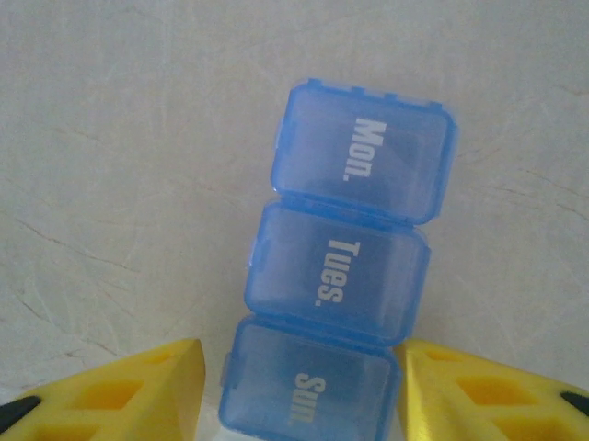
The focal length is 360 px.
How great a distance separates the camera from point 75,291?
112 millimetres

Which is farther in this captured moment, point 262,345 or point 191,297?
point 191,297

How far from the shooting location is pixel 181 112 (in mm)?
109

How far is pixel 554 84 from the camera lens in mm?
100

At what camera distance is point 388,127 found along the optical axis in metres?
0.082

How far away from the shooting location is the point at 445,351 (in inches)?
3.17

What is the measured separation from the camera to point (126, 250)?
11.1cm

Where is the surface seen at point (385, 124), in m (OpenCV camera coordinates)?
(0.022, -0.022, 0.082)

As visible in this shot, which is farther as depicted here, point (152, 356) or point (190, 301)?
point (190, 301)

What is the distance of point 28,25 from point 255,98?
7.7 centimetres

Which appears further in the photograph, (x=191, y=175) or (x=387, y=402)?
(x=191, y=175)

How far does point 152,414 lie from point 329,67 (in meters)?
0.097

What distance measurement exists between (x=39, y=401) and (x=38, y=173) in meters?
0.079

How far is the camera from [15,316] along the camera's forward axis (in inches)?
4.49

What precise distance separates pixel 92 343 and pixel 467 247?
117mm

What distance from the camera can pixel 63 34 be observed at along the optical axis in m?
0.113

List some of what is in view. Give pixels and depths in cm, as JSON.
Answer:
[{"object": "translucent blue rectangular box", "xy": [343, 268], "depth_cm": 8.3}]

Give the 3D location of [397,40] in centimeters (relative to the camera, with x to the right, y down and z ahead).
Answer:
(3.1, -5.3, 10.4)
